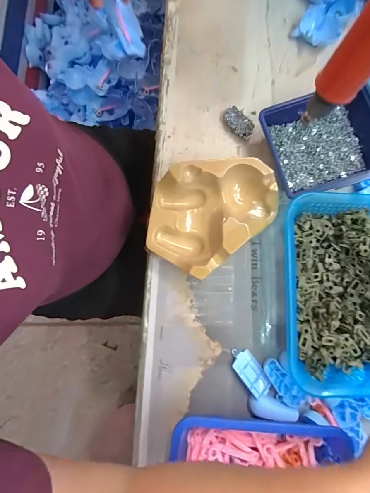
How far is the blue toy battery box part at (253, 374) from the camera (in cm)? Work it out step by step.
Opposite edges: (232, 349), (265, 395)
Actual size ≈ 7.9 cm
Apparent size = √((265 - 232)² + (395 - 349)²) = 57 px
Focal length ≈ 260 px
Distance = focal length × actual size / apparent size = 260 × 7.9 / 57 = 36.0 cm
